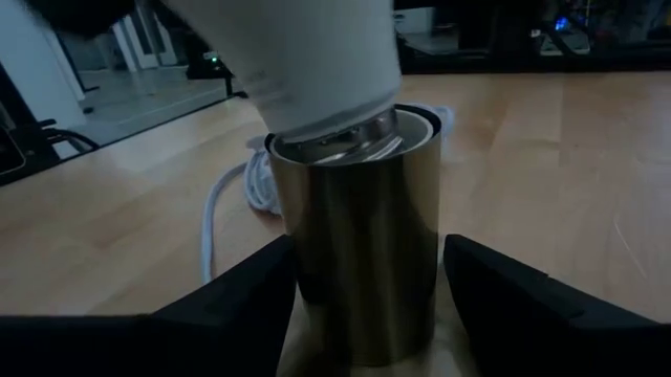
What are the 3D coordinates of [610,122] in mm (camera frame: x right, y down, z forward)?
(212, -54, 262)

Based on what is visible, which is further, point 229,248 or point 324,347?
point 229,248

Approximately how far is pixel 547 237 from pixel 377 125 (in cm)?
12.4

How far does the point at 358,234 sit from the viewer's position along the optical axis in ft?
0.265

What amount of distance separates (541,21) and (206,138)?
43.1 cm

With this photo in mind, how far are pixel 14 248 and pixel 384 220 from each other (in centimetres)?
24.4

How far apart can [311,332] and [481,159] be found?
17.3 centimetres

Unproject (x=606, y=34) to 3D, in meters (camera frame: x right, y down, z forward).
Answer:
(0.334, -0.195, 0.419)

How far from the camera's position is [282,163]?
7.8 centimetres

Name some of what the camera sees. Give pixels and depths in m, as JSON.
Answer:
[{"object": "cylinder", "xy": [362, 251], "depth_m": 0.084}]

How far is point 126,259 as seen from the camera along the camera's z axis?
180mm

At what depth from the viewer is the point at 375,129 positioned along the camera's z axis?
7.5 cm

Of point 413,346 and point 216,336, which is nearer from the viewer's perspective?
point 216,336

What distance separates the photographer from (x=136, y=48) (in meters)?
3.362

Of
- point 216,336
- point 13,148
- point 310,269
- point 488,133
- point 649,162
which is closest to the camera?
point 216,336

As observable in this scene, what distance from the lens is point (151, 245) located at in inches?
7.44

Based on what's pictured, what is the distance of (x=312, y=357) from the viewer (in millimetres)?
114

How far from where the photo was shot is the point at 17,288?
169mm
